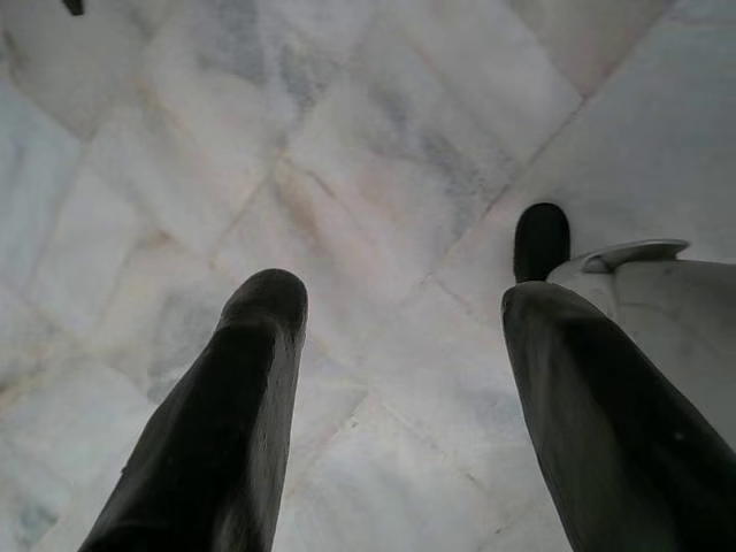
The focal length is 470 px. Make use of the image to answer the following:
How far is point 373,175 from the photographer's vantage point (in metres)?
0.645

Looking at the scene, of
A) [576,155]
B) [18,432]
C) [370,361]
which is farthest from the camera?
[18,432]

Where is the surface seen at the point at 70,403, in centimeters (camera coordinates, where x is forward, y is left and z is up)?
(77.3, 50.2, -21.1)

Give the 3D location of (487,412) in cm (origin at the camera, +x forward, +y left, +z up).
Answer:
(66.1, -15.9, -19.2)

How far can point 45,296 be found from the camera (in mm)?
759

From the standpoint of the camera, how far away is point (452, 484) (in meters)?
0.681

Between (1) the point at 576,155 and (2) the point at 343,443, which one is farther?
(2) the point at 343,443

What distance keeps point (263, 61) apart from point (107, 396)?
57.8 centimetres

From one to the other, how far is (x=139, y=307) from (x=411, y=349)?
424 mm

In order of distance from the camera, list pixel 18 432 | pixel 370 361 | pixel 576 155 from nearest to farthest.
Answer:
pixel 576 155, pixel 370 361, pixel 18 432

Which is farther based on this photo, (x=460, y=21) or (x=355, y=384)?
(x=355, y=384)

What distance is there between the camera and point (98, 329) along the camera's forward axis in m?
0.745

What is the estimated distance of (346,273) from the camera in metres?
0.666

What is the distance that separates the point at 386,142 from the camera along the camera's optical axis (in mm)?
638

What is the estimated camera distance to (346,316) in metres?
0.673

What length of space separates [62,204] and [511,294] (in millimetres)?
832

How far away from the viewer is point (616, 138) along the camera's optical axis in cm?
58.9

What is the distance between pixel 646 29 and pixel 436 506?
27.36 inches

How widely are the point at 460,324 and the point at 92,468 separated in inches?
26.15

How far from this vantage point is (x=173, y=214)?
70.4 cm

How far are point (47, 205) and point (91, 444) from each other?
40.0 cm

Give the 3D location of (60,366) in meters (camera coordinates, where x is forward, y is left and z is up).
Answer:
(0.766, 0.515, -0.149)
